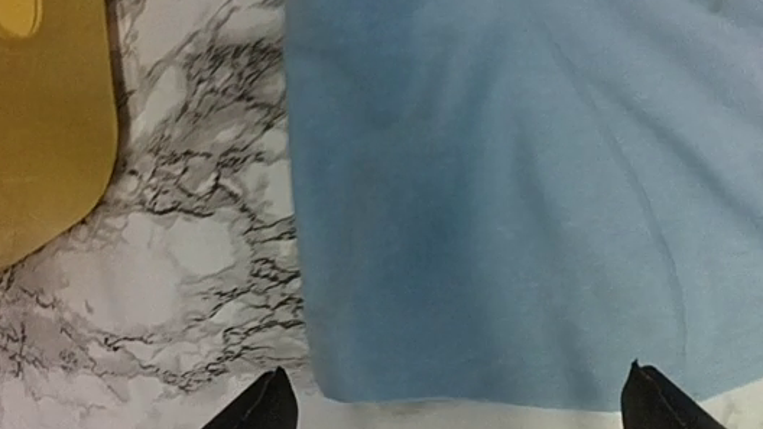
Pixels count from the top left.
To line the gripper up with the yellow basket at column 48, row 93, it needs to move 14.2 cm left.
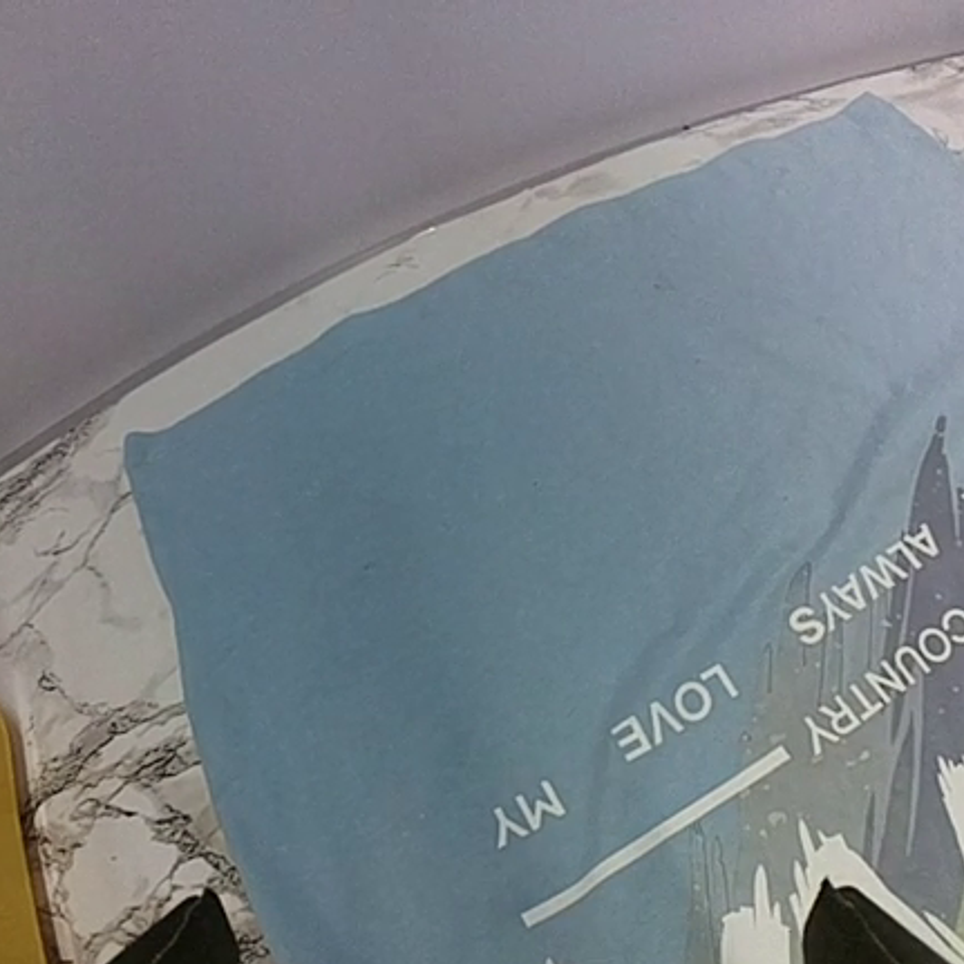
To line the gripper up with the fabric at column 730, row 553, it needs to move 7.4 cm right.
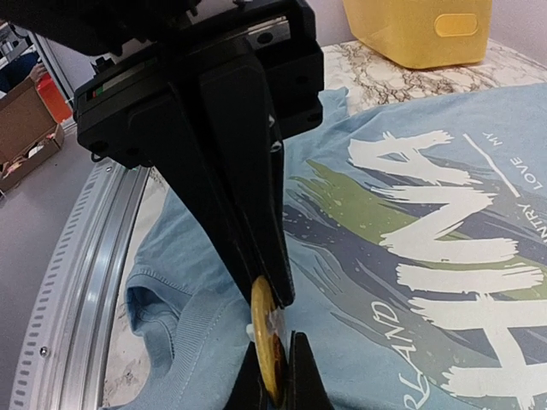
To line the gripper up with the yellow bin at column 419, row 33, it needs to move 21.9 cm right.
